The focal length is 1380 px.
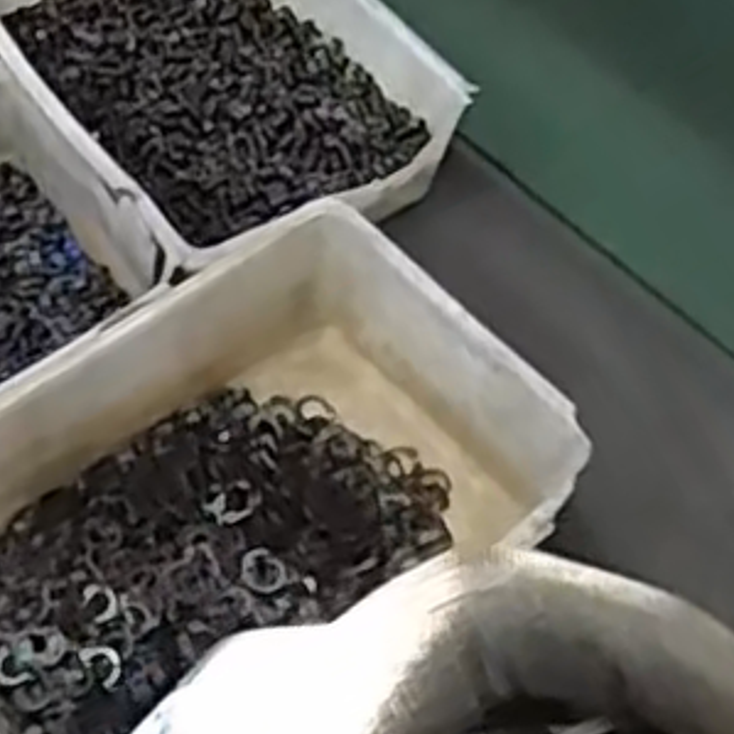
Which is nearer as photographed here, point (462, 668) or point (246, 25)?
point (462, 668)

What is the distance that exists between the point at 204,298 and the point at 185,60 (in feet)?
0.533

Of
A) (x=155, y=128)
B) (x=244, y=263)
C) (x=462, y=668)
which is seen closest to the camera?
(x=462, y=668)

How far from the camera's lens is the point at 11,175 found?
0.558 m

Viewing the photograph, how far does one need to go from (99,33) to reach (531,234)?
0.209 m

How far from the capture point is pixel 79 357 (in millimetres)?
457

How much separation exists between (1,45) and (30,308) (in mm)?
113

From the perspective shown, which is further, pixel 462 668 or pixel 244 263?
pixel 244 263

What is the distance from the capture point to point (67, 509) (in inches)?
18.70

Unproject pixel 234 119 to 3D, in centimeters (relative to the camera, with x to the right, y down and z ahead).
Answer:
(-5.5, -10.4, 57.5)

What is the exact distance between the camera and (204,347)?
48.9cm

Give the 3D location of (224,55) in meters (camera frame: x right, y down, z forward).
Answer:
(-0.062, -0.137, 0.595)

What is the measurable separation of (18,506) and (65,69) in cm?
21.2

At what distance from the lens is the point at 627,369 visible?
0.545 m

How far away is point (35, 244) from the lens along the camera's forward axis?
542mm

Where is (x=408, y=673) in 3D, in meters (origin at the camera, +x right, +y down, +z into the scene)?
(0.005, 0.043, 0.206)

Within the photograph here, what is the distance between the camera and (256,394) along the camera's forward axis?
0.506 metres

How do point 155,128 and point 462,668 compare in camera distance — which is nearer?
point 462,668

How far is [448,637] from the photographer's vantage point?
20.5 cm

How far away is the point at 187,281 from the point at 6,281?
9.9cm

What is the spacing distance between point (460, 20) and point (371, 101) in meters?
0.115

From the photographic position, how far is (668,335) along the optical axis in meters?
0.546

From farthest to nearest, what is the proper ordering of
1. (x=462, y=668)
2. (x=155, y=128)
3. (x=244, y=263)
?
(x=155, y=128) → (x=244, y=263) → (x=462, y=668)
